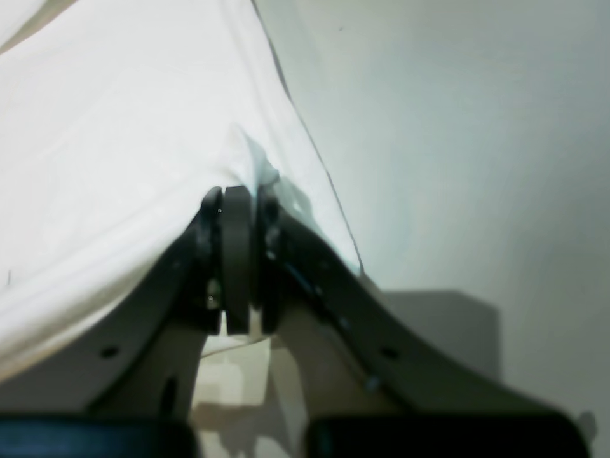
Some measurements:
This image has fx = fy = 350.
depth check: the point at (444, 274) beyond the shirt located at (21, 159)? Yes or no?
no
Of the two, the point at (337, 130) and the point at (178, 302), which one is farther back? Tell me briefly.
The point at (337, 130).
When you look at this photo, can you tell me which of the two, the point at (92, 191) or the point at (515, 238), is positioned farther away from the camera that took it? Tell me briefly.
The point at (92, 191) is further away.
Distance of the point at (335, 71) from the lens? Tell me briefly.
0.173 metres or so.
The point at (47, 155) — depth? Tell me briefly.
Around 0.189 metres.
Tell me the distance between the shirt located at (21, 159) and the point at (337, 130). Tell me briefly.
0.186 metres or so.
